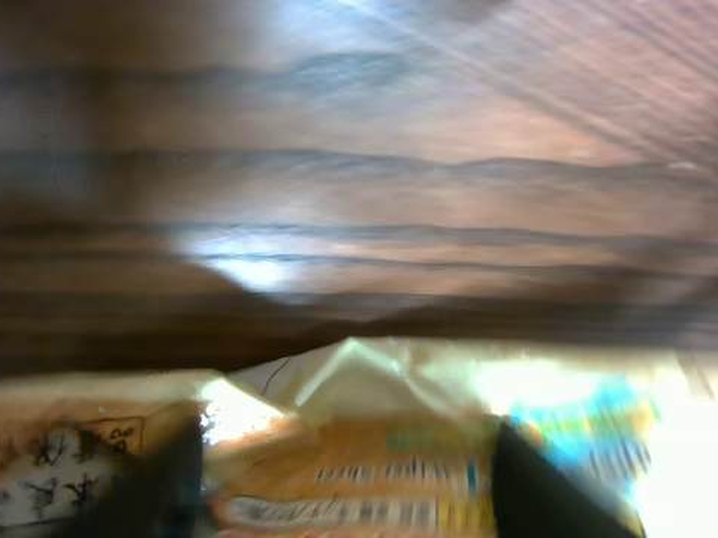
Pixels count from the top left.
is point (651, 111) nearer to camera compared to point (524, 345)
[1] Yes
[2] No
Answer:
1
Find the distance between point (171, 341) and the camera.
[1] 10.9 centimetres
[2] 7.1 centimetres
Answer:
1
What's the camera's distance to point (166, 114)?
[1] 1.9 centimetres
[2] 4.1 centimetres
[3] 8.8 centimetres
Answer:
3
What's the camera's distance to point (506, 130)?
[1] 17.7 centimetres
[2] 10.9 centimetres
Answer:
2
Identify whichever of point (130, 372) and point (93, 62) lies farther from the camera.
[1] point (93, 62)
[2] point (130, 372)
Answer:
2
